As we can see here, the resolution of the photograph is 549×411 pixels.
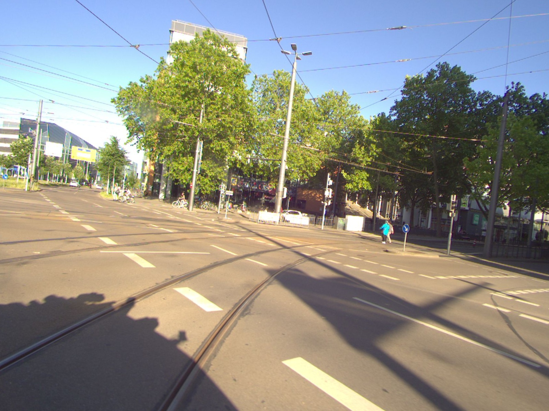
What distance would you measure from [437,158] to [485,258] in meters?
22.2

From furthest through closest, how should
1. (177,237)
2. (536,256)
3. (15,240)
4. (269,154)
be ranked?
(269,154)
(536,256)
(177,237)
(15,240)

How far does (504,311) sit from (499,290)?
3347 millimetres

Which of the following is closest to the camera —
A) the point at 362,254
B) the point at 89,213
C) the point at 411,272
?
the point at 411,272

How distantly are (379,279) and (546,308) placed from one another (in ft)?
13.0

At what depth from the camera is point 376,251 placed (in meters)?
16.2

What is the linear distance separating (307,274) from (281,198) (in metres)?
20.5

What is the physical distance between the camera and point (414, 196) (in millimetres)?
60453

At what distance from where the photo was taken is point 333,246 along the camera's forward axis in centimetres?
1634

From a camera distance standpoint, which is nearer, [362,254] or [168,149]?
[362,254]

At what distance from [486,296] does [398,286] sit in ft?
7.80

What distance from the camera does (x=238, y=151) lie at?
41685 mm

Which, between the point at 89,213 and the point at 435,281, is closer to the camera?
the point at 435,281

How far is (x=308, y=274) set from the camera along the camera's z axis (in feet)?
26.5

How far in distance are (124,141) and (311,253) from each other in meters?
36.6

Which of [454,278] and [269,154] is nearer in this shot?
[454,278]

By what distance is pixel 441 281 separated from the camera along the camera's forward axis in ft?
31.5

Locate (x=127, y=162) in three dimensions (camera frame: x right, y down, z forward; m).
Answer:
(-19.11, -5.41, 45.81)

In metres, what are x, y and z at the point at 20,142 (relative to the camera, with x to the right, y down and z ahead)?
(-33.43, -7.95, 47.40)

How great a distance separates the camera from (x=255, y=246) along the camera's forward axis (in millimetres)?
12353

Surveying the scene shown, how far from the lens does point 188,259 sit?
822 centimetres

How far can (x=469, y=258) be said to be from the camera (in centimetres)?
1918

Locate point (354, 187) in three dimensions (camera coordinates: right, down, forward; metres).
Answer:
(8.12, -1.77, 33.60)
